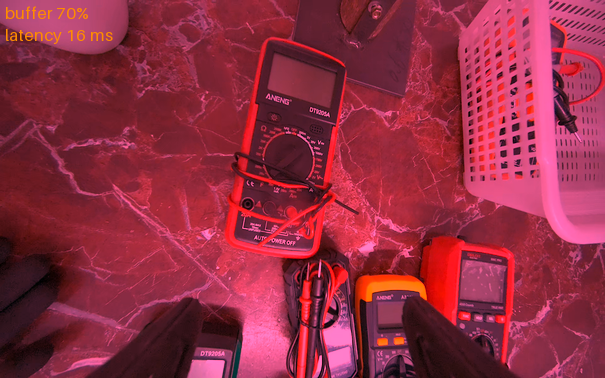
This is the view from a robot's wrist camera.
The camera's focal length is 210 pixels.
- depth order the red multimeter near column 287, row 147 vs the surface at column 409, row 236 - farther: The surface at column 409, row 236.
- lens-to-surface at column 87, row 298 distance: 19 centimetres.
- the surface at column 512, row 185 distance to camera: 20 centimetres.
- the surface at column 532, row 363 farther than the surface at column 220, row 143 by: 8 centimetres.
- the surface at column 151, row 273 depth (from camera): 20 centimetres.
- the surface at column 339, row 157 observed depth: 24 centimetres.
